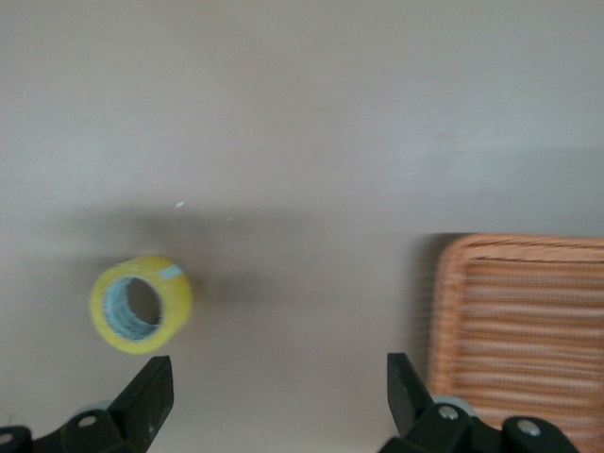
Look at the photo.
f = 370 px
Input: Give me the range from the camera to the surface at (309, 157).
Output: The depth is 16.5 in.
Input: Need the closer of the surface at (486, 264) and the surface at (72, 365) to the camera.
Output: The surface at (486, 264) is nearer the lens.
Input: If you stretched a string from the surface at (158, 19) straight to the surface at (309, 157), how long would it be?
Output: Straight line: 9.2 in.
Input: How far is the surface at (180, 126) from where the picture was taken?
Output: That's 16.8 in.
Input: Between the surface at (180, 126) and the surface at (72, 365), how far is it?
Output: 13.5 in or so.
